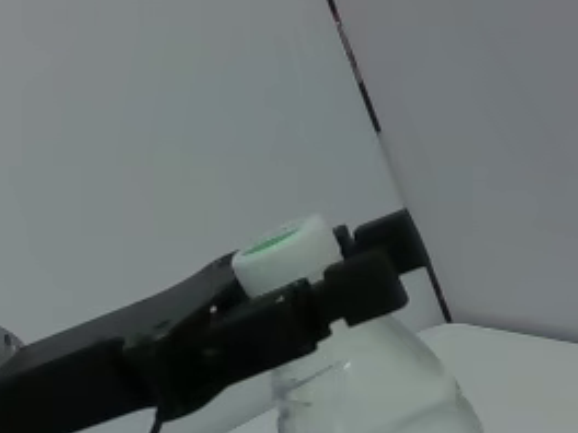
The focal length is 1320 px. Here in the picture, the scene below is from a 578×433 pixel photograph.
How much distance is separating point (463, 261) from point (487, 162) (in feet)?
0.335

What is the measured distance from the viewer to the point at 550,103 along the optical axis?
2.495ft

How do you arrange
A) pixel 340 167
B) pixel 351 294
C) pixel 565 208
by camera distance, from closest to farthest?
pixel 351 294, pixel 565 208, pixel 340 167

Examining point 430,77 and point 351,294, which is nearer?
point 351,294

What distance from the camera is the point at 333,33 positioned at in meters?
0.941

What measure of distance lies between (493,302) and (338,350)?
501 millimetres

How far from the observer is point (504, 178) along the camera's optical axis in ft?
2.736

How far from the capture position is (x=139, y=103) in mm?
886

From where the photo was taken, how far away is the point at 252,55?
91.7 centimetres

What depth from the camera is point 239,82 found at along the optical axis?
914 mm

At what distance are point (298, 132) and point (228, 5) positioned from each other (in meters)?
0.101

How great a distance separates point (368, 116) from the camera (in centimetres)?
95.6

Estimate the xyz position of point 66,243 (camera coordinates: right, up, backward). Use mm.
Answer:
(-147, -18, -871)

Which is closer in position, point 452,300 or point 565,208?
point 565,208

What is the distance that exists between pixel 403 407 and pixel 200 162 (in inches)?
19.69

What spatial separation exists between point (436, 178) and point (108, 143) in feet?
0.732

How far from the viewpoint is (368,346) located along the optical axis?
429mm

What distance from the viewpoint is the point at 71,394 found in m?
0.441

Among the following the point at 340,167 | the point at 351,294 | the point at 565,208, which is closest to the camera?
the point at 351,294

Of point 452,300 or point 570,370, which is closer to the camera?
point 570,370

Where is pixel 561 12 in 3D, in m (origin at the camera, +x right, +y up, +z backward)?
(0.143, 0.108, -0.719)

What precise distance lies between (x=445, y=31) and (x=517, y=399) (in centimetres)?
22.6

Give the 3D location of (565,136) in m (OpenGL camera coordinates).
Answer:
(0.155, 0.045, -0.761)
